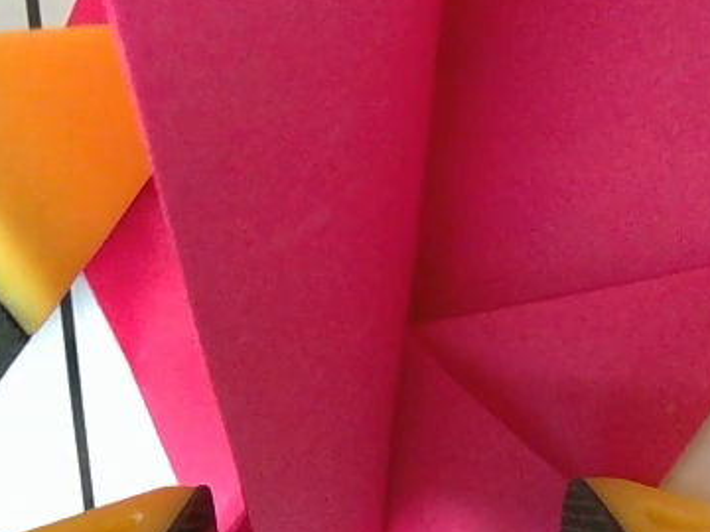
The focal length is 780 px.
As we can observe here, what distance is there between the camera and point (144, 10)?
56 mm

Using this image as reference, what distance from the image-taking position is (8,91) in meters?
0.09

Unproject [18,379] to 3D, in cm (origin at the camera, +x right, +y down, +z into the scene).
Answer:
(-7.1, 2.4, 16.7)

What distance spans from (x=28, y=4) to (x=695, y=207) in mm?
123

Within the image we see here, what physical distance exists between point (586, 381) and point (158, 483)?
88mm

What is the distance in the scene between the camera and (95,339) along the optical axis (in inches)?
5.91

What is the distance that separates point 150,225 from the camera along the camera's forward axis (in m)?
0.13

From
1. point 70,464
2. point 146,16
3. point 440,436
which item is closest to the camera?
point 146,16

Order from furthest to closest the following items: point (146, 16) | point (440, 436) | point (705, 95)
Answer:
point (440, 436)
point (705, 95)
point (146, 16)

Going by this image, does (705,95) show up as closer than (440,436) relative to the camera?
Yes

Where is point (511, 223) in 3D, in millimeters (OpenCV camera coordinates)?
(19, -5, 94)

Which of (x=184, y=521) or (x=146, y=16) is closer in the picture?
(x=146, y=16)

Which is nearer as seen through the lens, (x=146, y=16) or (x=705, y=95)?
(x=146, y=16)

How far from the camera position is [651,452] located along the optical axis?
0.09 meters

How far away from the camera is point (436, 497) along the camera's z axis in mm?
106

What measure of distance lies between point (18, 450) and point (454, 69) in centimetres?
13.2

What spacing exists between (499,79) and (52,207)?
5.4cm

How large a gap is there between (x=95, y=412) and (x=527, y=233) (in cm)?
9.9

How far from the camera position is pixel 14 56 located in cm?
8.9

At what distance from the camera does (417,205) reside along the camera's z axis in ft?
0.31

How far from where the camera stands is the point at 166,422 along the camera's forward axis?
0.456 ft

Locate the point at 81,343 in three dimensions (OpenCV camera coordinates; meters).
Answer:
(-0.053, 0.015, 0.153)
